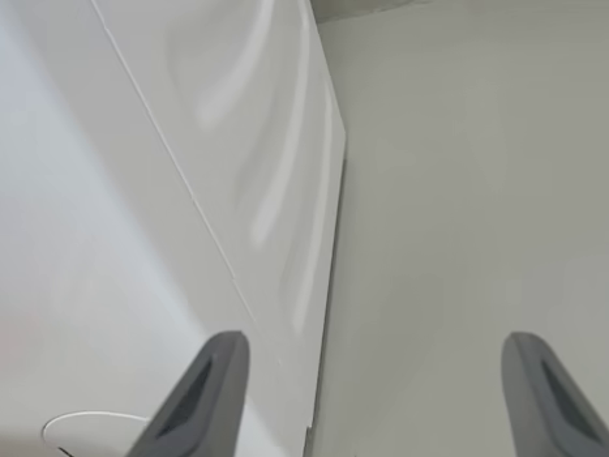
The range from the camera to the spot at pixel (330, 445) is 45.7 centimetres.
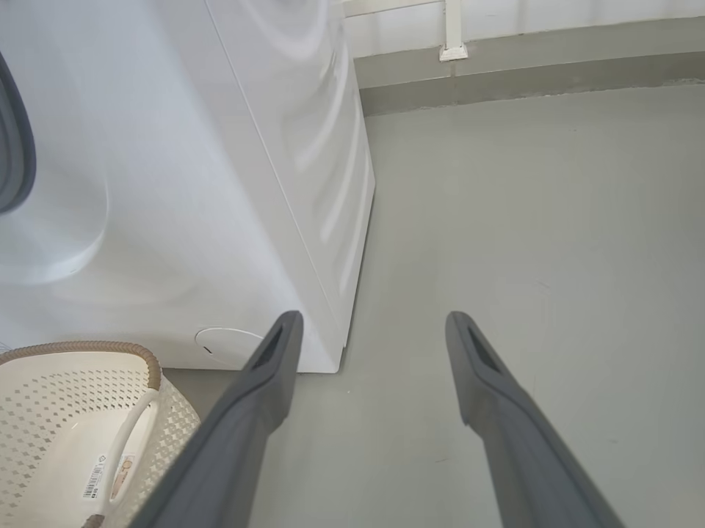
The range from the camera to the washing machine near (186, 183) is 23.6 centimetres.
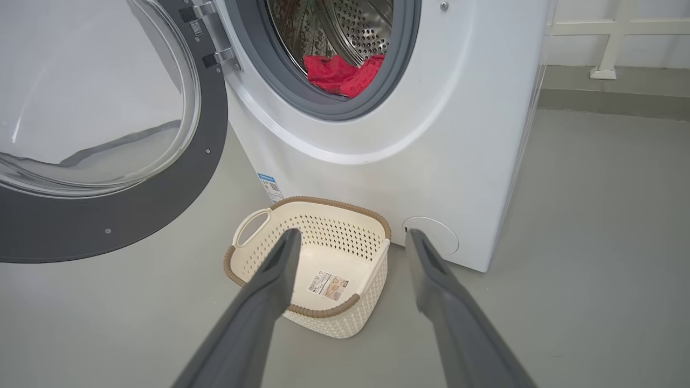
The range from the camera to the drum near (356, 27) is 58.3 centimetres.
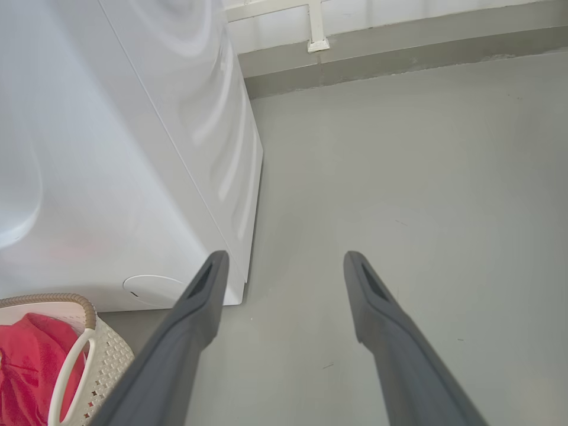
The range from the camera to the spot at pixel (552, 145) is 54.0 centimetres.
